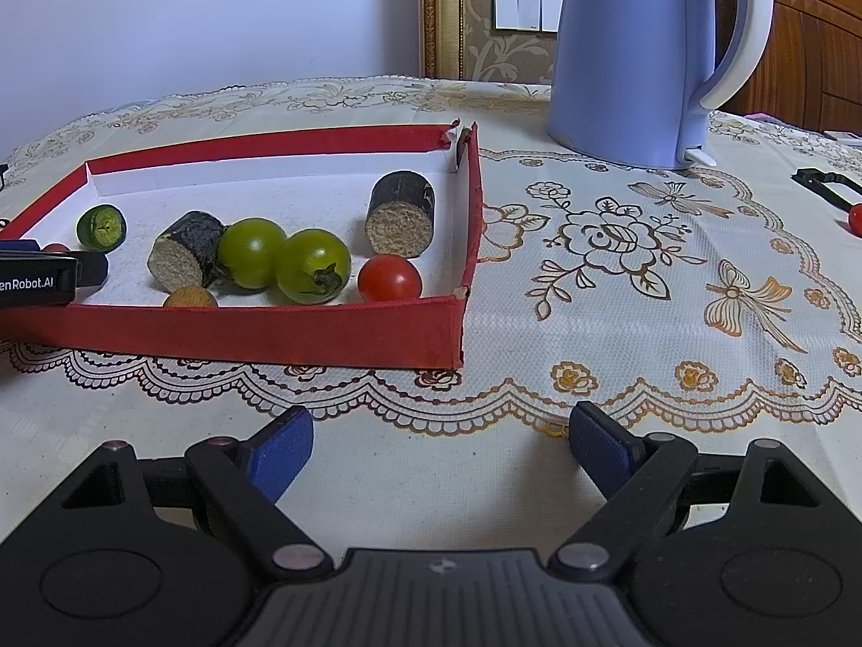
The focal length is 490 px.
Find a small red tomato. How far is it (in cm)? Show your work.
Location: (387, 277)
Opposite edges: (358, 279), (419, 275)
Size in the image = √((419 − 358)² + (279 − 275)²) = 61 px
True size ≈ 2.6 cm
Depth = focal length × true size / size in the image = 490 × 2.6 / 61 = 20.9 cm
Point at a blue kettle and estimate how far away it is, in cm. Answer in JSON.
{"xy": [636, 83], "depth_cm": 32.4}
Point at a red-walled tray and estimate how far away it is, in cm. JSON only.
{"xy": [420, 332], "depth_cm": 17.0}
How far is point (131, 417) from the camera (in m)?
0.160
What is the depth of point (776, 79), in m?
0.779
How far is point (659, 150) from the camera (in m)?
0.348
